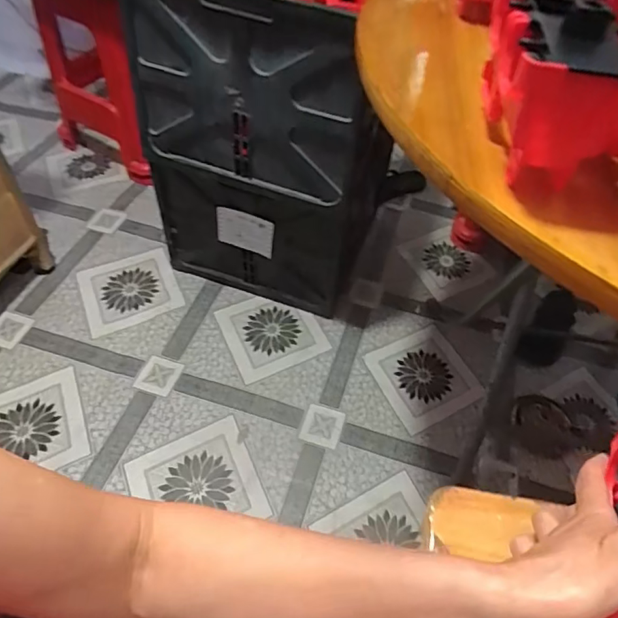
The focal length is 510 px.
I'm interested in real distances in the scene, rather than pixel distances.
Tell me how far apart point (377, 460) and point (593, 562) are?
75.4 cm

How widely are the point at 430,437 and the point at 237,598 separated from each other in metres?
0.82

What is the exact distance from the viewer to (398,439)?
3.358 feet

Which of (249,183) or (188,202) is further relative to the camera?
(188,202)

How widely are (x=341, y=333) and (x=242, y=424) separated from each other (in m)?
0.33

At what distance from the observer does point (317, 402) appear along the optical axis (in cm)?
106.2

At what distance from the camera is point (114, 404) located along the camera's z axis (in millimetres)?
1030

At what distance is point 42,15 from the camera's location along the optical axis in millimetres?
1302

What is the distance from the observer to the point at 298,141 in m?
0.86

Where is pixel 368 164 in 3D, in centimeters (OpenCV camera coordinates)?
(13.9, -33.6, 119.7)

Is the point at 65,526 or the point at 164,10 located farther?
the point at 164,10

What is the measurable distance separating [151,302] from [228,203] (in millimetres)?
347

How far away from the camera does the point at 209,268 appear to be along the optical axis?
1252 millimetres

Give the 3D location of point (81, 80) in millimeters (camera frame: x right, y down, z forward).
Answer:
(-691, -694, 1610)

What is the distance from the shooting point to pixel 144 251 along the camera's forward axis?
1.31 meters

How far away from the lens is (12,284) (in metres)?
1.21

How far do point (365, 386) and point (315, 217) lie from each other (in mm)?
379

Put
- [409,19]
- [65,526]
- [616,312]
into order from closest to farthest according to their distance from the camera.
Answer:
[65,526], [616,312], [409,19]

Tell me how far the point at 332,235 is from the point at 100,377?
0.57 meters

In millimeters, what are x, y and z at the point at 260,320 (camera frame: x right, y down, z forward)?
(-113, 28, 1206)

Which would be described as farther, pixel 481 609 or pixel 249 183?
pixel 249 183

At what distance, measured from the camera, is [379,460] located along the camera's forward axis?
3.239 ft

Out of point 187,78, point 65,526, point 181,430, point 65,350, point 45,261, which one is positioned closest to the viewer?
point 65,526
